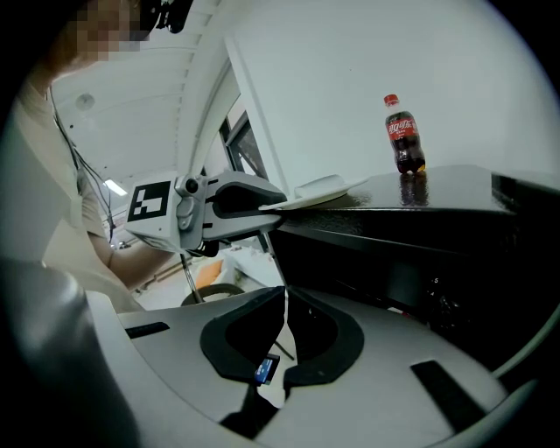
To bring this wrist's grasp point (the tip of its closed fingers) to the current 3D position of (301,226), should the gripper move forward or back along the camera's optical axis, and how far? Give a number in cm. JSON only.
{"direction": "forward", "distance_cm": 4.9}

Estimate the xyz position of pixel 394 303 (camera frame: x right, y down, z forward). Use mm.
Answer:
(174, 131, 160)

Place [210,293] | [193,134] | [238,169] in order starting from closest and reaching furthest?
[210,293] → [238,169] → [193,134]

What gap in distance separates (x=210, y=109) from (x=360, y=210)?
2.218m

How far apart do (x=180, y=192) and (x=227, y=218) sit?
0.066 m

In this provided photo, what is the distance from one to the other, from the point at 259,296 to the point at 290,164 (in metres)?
0.637

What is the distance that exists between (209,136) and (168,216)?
216.2cm

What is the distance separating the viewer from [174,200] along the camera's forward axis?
0.407ft

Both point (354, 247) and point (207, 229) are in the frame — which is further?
point (207, 229)

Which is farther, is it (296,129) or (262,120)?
(262,120)

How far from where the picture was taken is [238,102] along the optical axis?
3.353 feet

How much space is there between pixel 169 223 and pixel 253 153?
135.7cm

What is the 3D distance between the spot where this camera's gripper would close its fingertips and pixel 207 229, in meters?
0.103

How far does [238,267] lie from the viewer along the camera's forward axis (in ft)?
6.629

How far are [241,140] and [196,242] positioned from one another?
4.999 ft

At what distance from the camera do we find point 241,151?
1.362 metres

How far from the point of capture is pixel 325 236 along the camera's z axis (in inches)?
4.85

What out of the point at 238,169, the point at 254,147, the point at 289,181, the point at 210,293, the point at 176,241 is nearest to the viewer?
the point at 176,241

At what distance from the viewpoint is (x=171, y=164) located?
257.4 centimetres

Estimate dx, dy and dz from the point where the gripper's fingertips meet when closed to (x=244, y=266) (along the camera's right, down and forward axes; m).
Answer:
(-0.602, 0.574, 1.687)

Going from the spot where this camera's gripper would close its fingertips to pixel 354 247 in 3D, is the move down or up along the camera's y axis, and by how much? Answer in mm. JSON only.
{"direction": "up", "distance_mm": 34}

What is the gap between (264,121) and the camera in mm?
614

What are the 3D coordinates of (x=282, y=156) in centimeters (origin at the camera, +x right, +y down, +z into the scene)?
(-2.5, -34.3, 63.8)

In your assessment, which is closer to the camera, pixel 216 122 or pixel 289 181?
pixel 289 181

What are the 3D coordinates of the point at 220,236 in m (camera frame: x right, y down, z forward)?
(-0.077, 0.016, 0.141)

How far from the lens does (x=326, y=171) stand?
513 mm

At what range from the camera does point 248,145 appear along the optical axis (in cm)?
125.0
